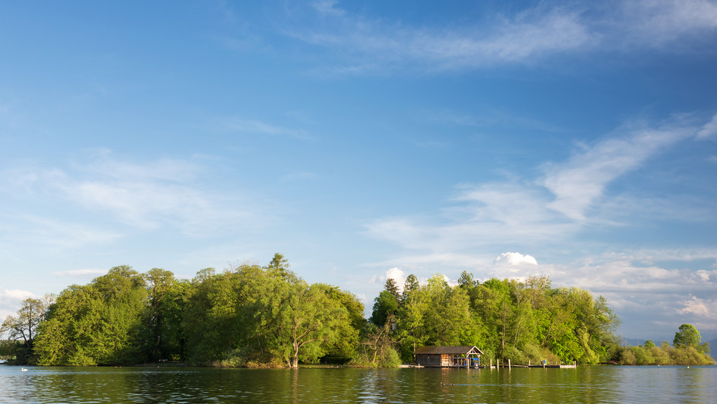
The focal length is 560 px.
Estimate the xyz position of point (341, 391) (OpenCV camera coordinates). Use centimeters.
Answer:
(-143, 1584, 4637)

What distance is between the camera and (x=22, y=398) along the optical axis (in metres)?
38.7

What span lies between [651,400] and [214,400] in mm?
31650

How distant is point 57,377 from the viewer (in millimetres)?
66001

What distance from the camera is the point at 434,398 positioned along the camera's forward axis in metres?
40.7

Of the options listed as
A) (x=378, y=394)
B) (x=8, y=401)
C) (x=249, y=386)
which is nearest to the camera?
(x=8, y=401)

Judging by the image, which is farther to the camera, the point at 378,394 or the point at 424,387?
the point at 424,387

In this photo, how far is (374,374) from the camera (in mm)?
78670

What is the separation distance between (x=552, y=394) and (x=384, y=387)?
15.0 metres

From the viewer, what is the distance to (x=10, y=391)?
45.1 m

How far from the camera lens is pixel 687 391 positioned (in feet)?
170

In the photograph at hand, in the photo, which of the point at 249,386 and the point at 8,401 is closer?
the point at 8,401

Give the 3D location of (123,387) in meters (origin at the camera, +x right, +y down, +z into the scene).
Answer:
(-20.76, 16.42, 48.65)

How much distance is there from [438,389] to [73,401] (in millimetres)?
29474

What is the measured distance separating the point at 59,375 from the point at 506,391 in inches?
2160

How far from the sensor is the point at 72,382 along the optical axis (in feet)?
181

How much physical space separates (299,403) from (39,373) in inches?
2266

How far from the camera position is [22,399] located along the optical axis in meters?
38.2

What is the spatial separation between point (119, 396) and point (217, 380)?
824 inches

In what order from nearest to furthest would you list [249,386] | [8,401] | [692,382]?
[8,401], [249,386], [692,382]

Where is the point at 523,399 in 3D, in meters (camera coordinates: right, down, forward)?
(11.89, 14.26, 40.20)

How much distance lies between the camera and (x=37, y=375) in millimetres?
71804

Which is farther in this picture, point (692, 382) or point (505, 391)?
point (692, 382)
